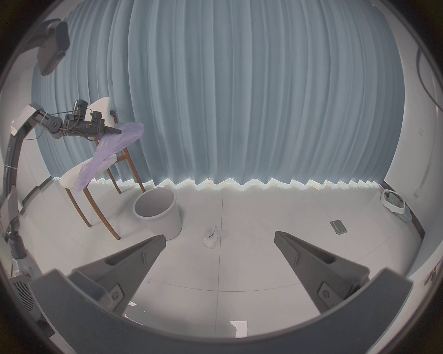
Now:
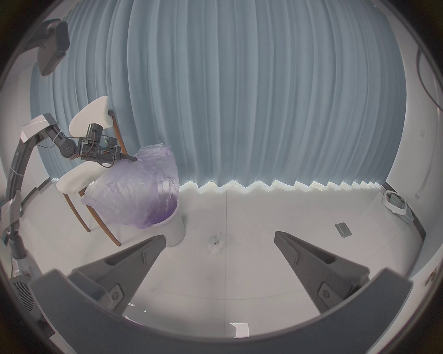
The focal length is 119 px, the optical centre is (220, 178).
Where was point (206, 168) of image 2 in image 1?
[203, 166]
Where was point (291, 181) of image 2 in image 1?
[286, 179]
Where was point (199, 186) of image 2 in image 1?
[197, 183]
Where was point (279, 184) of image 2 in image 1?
[275, 183]
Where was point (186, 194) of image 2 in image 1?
[184, 191]
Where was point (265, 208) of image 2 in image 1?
[261, 205]
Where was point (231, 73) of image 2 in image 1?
[227, 74]
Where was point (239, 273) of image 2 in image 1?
[232, 266]
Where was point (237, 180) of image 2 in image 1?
[234, 178]
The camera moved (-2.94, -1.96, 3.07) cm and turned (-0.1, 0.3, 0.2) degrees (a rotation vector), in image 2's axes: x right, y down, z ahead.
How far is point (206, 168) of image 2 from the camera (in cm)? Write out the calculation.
Same point in image 1: (203, 166)
Lens distortion: small
Without the rotation = (203, 166) rotated by (0.1, -0.3, -0.2) degrees = (202, 166)
Shift in x = 202 - 206 = -4 px, too small to triangulate
Estimated depth ≈ 93.1 cm
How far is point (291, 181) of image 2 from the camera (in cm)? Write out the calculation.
Same point in image 1: (286, 179)
Lens distortion: too large to triangulate
Estimated depth ≈ 90.8 cm
